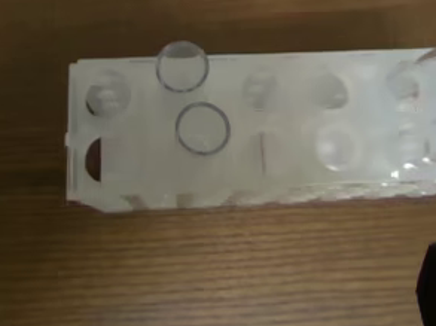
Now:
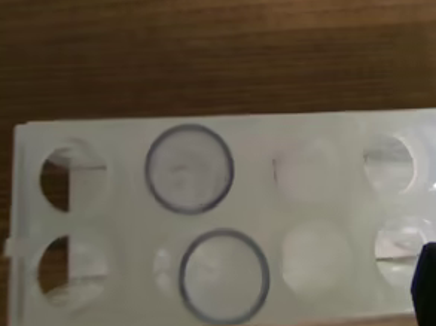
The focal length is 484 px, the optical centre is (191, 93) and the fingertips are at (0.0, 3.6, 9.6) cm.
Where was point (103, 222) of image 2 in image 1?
[129, 123]
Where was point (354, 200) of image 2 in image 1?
[302, 115]
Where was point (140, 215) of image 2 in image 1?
[155, 108]
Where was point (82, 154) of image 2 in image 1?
[112, 89]
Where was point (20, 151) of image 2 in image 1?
[72, 82]
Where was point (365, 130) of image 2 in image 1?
[311, 68]
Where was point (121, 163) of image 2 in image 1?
[140, 87]
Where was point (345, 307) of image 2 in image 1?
[296, 182]
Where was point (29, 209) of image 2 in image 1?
[79, 117]
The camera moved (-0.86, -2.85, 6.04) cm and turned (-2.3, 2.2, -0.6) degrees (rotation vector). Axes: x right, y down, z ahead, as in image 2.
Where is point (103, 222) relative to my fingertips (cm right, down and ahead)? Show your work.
Match in image 1: (129, 123)
Lens distortion: small
With the camera's turn undone = (129, 123) rotated by (2.3, -2.2, 0.6) degrees = (110, 103)
Shift in y = 103 - 222 = -119 px
Pixels from centre = 103 - 93 = 10 px
Depth = (focal length × move down - pixels from centre × move ahead) / shift = (484 × (-2.85) - 10 × 6.04) / (-119) = (-1379.4 - 60.4) / (-119) = -1439.8 / (-119) = 12.1 cm
Right of the camera = (x - centre x) × depth / focal length = (103 - 191) × 12.1 / 484 = -2.2 cm
Down from the camera = (y - centre y) × depth / focal length = (222 - 93) × 12.1 / 484 = 3.2 cm
From the fingertips = (right, down, depth) - fingertips = (-2.2, 3.2, 12.1) - (0.0, 3.6, 9.6) = (-2.2, -0.4, 2.5) cm
Between the fingers? no
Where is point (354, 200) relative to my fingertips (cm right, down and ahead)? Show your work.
Match in image 1: (302, 115)
Lens distortion: small
With the camera's turn undone = (302, 115) rotated by (2.3, -2.2, 0.6) degrees = (282, 97)
Shift in y = 97 - 200 = -103 px
Pixels from centre = 97 - 93 = 4 px
Depth = (focal length × move down - pixels from centre × move ahead) / shift = (484 × (-2.85) - 4 × 6.04) / (-103) = (-1379.4 - 24.16) / (-103) = -1403.56 / (-103) = 13.6 cm
Right of the camera = (x - centre x) × depth / focal length = (354 - 191) × 13.6 / 484 = 4.6 cm
Down from the camera = (y - centre y) × depth / focal length = (200 - 93) × 13.6 / 484 = 3.0 cm
From the fingertips = (right, down, depth) - fingertips = (4.6, 3.0, 13.6) - (0.0, 3.6, 9.6) = (4.6, -0.6, 4.0) cm
Between the fingers? no
